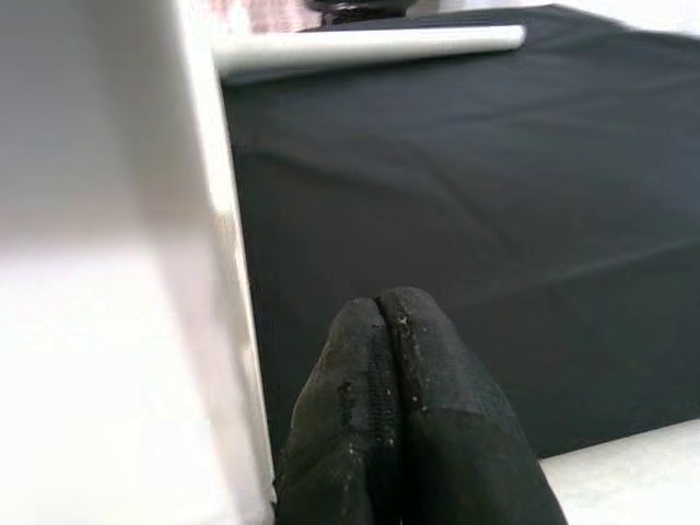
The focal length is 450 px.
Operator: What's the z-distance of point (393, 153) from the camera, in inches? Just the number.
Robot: 15.1
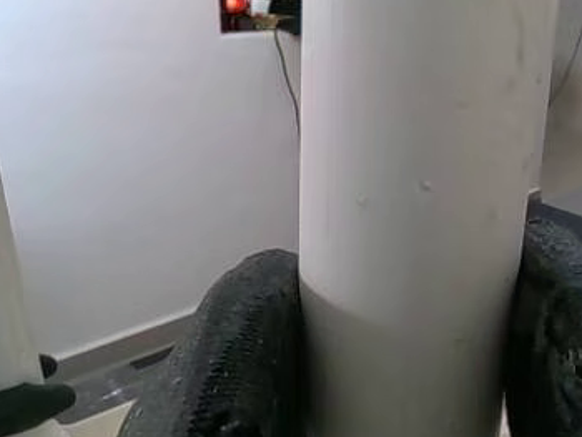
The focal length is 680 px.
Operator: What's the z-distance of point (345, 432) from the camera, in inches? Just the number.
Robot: 3.3
